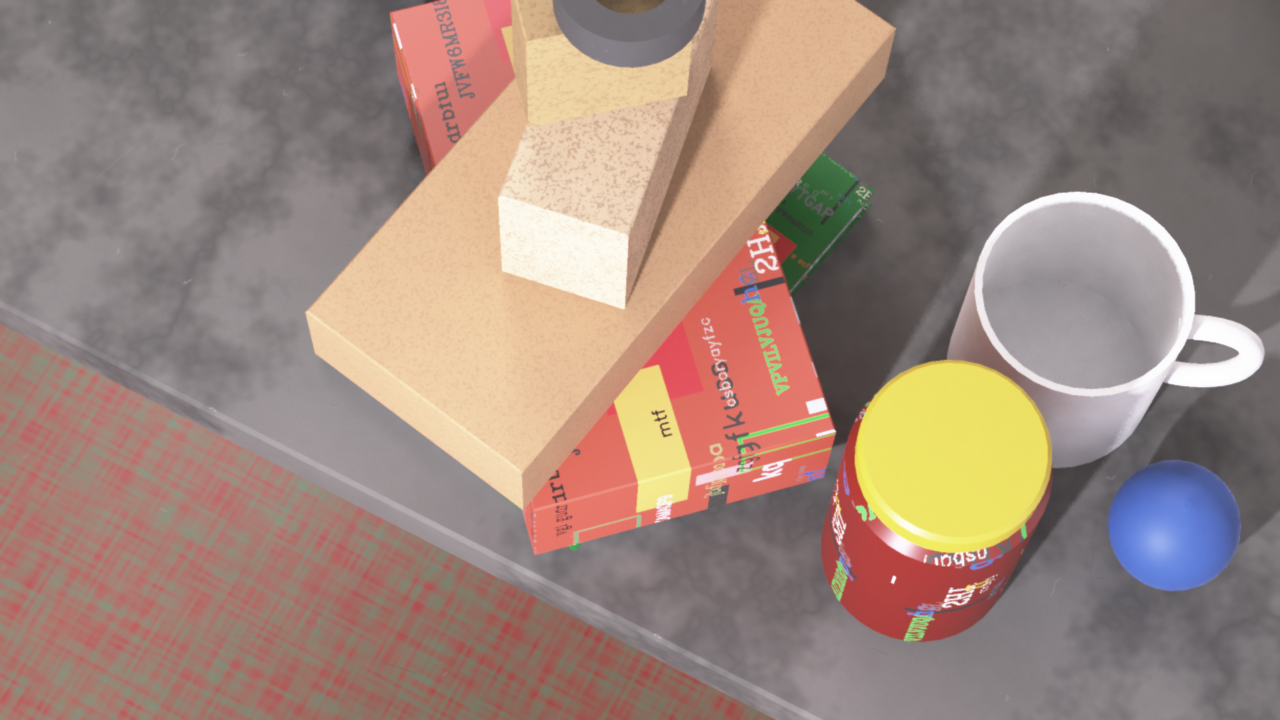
Depth check: is the point at (74,618) in front of the box near (597,188) from the camera's point of view?

no

Straight-line distance, the box near (597,188) to the jar near (935,500)?

17.2 cm

Say how far the point at (74,618) is from the ball near (1174,525).

112.9 cm

If I drew a straight line from the point at (417,180) to the point at (682,386), how long would it be?

18.3 cm

The point at (417,180) closer than the jar near (935,500)?

no

Tell me how far into the scene the point at (104,406) sits, measured from the camera.

210.6 cm

Estimate depth: the point at (965,397).

105.0 cm

